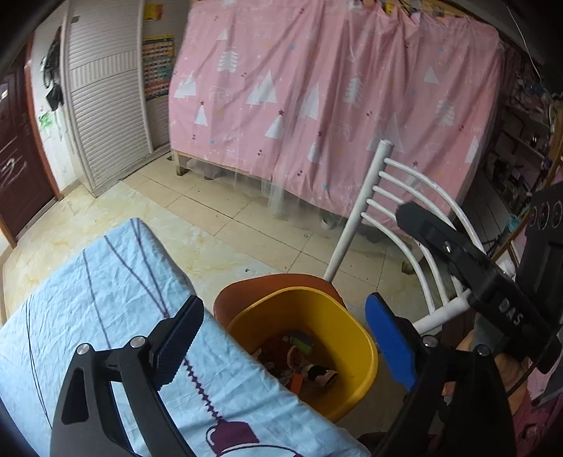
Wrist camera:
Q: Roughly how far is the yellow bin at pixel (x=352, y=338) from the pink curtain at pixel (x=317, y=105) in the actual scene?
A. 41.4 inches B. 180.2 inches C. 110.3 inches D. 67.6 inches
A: A
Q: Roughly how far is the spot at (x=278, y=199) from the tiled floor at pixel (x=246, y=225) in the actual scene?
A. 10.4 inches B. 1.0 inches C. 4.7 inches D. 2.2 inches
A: A
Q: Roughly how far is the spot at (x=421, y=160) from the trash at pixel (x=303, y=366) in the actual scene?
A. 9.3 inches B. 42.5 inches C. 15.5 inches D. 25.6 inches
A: B
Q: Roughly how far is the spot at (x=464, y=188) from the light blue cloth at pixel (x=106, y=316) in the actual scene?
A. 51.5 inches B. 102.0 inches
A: A
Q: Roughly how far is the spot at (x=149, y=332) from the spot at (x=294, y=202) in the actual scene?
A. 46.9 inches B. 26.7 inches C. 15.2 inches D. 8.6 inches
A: A
